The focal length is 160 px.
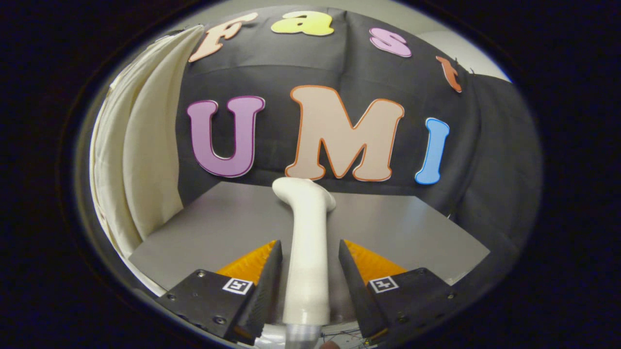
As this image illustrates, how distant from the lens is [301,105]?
1.330 feet

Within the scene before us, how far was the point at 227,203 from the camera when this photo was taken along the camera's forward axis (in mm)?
262

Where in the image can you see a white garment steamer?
(306, 213)

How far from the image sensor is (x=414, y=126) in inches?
17.61

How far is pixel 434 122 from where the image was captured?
442 millimetres

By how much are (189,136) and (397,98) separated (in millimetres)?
718

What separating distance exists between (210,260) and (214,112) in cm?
46.4

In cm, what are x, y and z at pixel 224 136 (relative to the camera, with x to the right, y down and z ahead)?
(-27.5, -15.5, 41.6)

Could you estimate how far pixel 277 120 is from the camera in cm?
41.6

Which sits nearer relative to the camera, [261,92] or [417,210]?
[417,210]

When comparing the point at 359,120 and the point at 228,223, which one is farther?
the point at 359,120

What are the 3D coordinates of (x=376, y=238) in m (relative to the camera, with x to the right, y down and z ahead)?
(0.090, 0.095, 0.203)

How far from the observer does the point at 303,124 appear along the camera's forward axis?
428 mm

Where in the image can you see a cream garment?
(145,146)

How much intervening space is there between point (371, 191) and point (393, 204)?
19.2 cm

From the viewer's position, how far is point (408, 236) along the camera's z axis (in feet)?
0.679

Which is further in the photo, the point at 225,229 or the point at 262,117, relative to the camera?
the point at 262,117

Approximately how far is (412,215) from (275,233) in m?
0.273

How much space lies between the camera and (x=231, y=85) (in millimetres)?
347

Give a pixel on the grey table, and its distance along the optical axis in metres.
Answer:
(218,228), 0.185 metres
